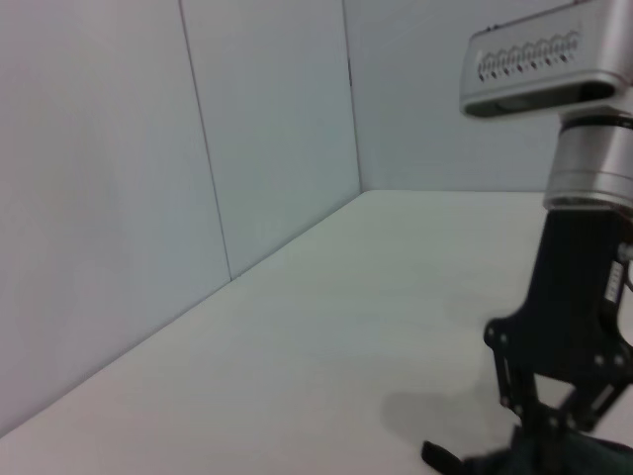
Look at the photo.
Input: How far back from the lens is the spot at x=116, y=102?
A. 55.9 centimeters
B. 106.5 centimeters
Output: A. 55.9 centimeters
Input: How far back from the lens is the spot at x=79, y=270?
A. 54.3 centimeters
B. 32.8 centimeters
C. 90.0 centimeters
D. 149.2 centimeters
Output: A. 54.3 centimeters
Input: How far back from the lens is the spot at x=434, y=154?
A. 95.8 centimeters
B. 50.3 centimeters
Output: A. 95.8 centimeters
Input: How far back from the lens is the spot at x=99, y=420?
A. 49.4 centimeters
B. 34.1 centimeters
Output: A. 49.4 centimeters
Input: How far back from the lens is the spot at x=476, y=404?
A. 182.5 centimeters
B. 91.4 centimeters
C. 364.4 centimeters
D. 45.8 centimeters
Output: D. 45.8 centimeters
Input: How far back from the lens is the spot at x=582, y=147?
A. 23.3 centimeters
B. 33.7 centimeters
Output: B. 33.7 centimeters
